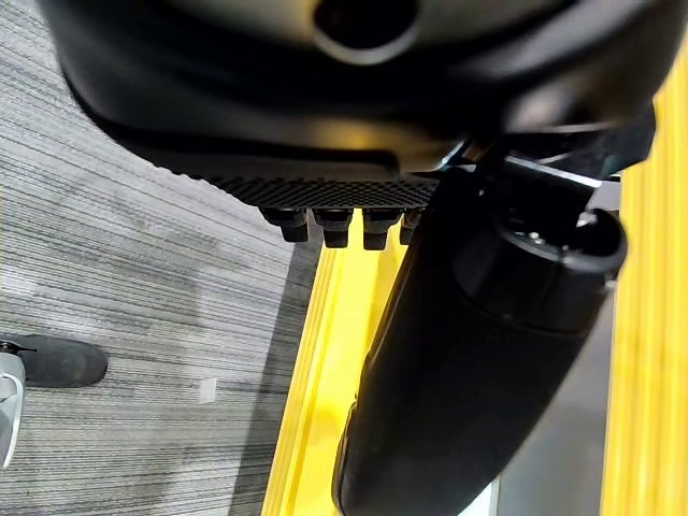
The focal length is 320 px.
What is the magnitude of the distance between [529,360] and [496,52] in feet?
0.185

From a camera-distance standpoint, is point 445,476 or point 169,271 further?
point 169,271

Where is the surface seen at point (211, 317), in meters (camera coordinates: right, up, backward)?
(-0.267, -0.088, -0.582)

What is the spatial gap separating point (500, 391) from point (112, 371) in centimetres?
59.6

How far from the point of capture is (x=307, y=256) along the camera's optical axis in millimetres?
716

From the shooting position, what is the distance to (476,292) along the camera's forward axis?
6.4cm

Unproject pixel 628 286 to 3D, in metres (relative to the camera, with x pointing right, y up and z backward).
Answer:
(0.206, -0.014, -0.249)

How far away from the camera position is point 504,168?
0.191 ft

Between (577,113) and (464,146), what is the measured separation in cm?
1.7

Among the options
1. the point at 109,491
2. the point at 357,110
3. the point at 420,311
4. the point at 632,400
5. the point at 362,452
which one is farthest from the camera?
the point at 109,491

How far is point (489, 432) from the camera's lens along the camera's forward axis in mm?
80

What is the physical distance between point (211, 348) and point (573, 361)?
612mm

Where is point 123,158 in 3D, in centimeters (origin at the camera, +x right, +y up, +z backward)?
(-37.2, 17.2, -50.9)

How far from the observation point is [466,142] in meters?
0.056

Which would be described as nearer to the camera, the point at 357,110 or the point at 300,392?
the point at 357,110

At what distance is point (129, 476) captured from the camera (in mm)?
497

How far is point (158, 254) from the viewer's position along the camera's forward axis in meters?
0.533

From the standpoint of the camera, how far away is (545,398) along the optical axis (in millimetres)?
72

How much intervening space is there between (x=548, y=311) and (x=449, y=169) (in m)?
0.033

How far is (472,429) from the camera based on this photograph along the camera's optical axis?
0.267 ft

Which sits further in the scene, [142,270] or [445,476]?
[142,270]

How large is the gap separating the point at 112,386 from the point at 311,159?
1.964ft

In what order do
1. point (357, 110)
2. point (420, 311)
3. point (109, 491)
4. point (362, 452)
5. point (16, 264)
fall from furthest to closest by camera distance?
point (109, 491)
point (16, 264)
point (362, 452)
point (420, 311)
point (357, 110)
